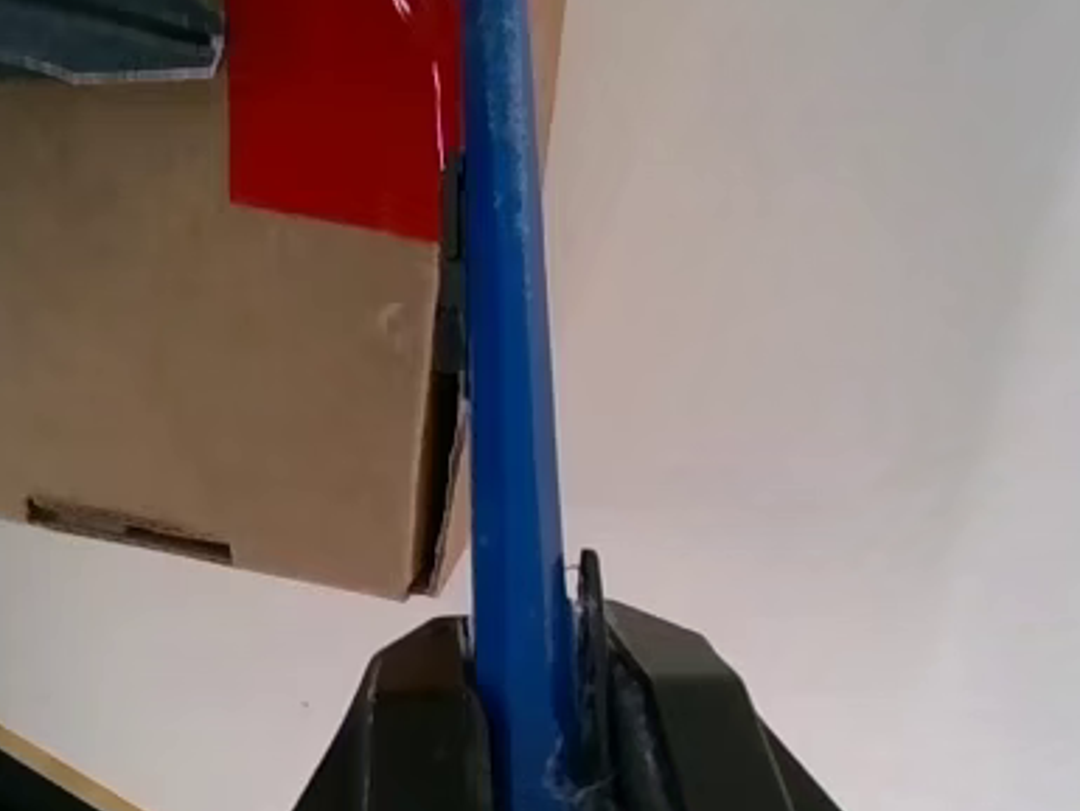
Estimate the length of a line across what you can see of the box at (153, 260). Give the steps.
Actual span ≈ 5.6 cm
Opposite edges: (151, 86), (158, 549)
Apparent span = √((158 − 151)² + (549 − 86)²) = 463 px
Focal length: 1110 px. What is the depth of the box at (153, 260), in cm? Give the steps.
Distance from the camera = focal length × actual span / apparent span = 1110 × 5.6 / 463 = 13.4 cm
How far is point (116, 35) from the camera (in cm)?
11.9
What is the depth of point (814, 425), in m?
0.20
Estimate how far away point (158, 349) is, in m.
0.14
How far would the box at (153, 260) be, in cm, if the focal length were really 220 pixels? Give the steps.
Distance from the camera = focal length × actual span / apparent span = 220 × 5.6 / 463 = 2.7 cm
